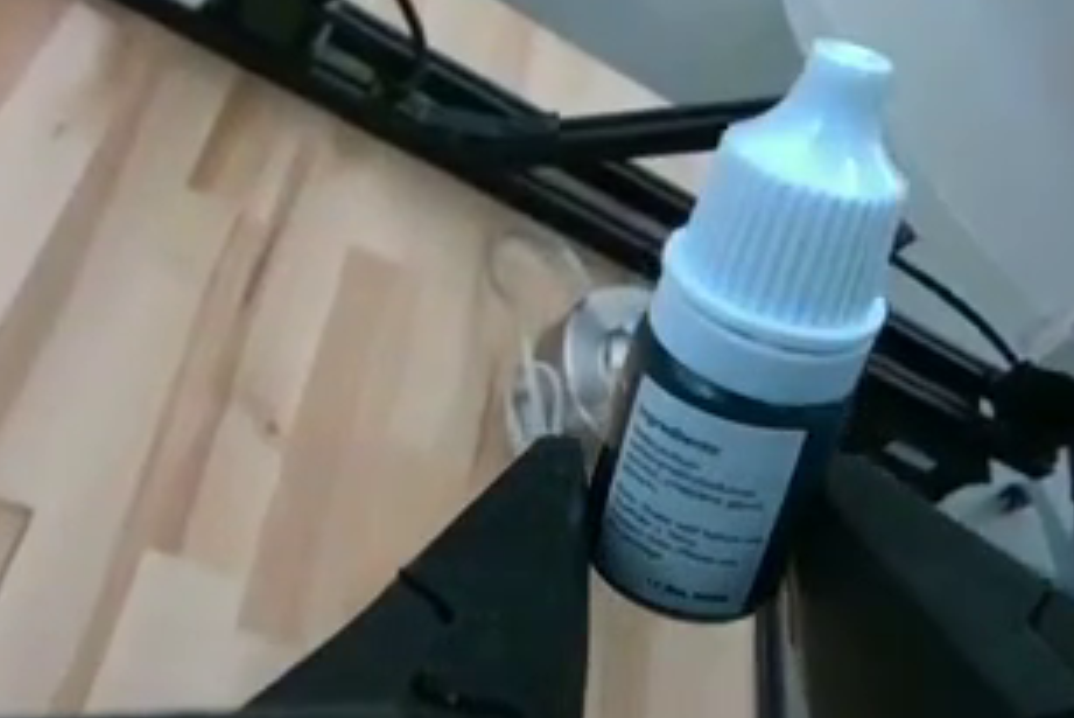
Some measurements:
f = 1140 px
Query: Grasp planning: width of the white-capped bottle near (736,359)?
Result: Just about 0.017 meters.
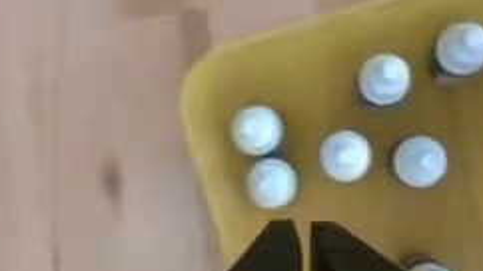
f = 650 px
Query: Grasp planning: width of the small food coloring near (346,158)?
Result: Just about 0.018 meters.
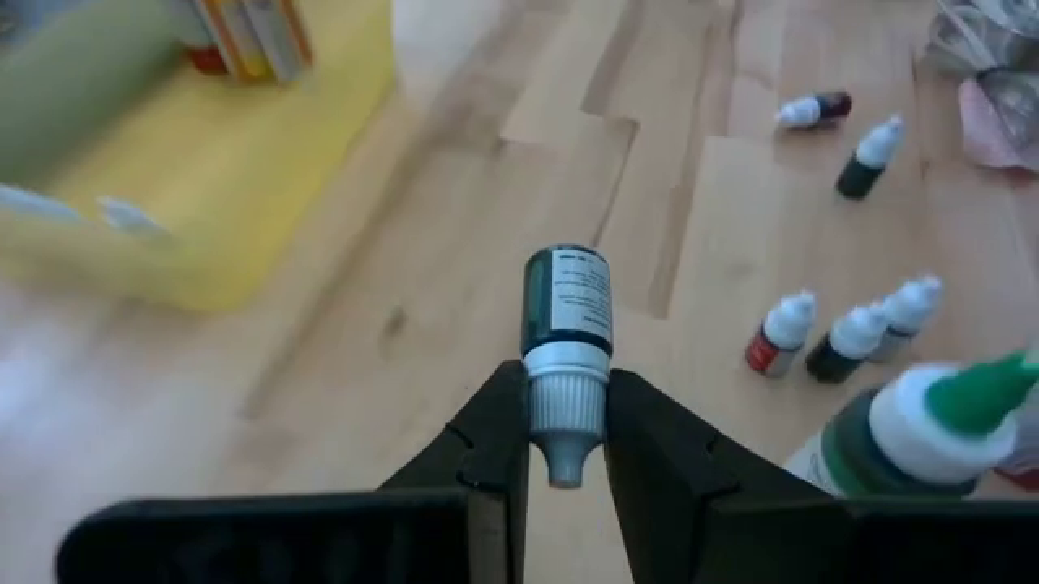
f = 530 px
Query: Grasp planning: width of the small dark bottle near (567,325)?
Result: Just about 0.016 meters.
